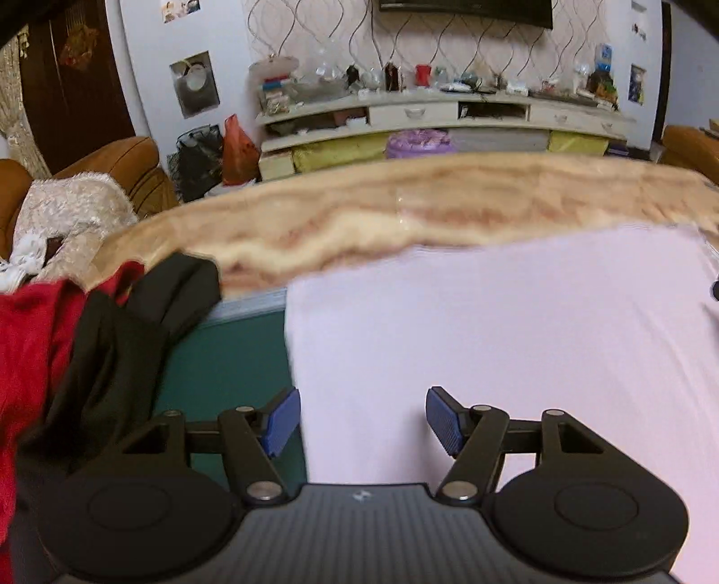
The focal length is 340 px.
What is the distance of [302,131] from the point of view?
1429mm

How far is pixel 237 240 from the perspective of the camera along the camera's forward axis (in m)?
0.344

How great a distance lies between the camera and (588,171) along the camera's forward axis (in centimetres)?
42.9

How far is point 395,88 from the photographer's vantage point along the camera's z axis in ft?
4.751

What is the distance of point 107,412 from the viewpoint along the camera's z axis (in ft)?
0.488

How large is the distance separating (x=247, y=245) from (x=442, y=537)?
0.337 meters

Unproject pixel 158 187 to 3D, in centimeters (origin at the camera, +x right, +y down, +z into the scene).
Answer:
(-72.5, -43.3, 96.0)

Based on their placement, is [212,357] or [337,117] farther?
[337,117]

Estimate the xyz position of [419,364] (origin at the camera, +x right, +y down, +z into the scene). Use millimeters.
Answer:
(32, 31, 186)

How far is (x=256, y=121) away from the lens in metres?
1.332

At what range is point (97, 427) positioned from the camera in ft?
0.463

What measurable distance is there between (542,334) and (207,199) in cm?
47.0

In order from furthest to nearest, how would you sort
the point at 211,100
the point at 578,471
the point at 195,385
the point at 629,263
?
the point at 211,100 → the point at 629,263 → the point at 195,385 → the point at 578,471

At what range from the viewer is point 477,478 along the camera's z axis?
62 millimetres

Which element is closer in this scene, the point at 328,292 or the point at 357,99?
the point at 328,292

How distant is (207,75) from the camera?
122.6 cm

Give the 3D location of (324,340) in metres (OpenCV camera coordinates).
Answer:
(-0.024, 0.019, 0.202)

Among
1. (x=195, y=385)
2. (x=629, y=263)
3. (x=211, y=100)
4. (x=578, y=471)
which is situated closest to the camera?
(x=578, y=471)

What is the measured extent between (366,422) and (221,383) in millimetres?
96

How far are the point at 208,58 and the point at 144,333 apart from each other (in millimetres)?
1709

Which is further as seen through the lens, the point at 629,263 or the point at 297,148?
the point at 297,148

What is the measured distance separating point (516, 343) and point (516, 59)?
6.861 feet

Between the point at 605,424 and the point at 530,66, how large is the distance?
2.185m
